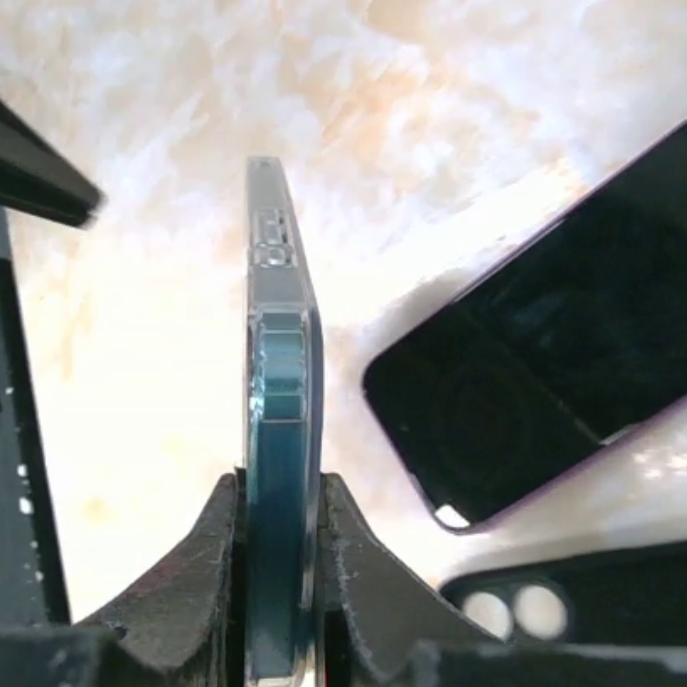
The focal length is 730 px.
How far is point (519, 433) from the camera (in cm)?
23.5
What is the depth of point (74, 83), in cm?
39.3
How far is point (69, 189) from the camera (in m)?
0.143
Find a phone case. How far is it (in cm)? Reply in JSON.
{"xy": [282, 319], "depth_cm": 10.4}
